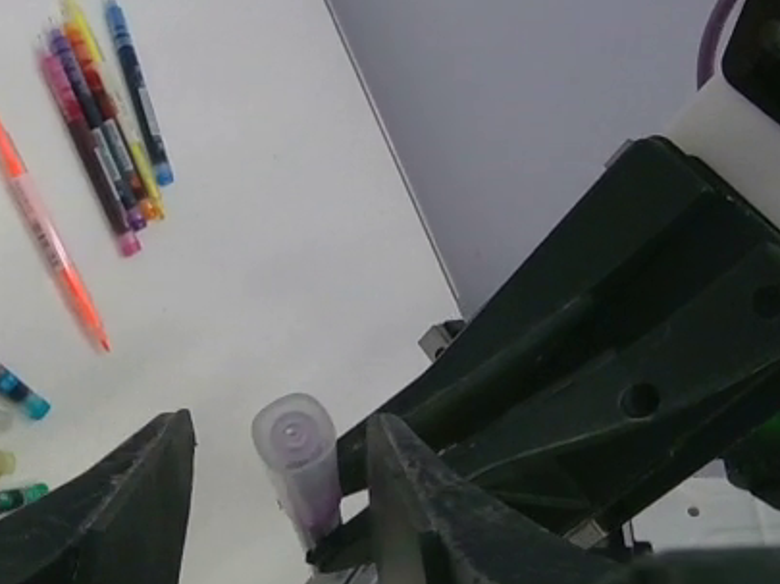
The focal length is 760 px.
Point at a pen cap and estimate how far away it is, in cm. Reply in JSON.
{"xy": [291, 428], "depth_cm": 13.8}
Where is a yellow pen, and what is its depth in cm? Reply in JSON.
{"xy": [74, 14], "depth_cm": 42.0}
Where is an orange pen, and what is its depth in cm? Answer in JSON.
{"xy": [22, 187], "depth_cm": 35.6}
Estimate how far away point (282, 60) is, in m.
0.598
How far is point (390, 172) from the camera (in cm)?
70.4
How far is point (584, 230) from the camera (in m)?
0.181
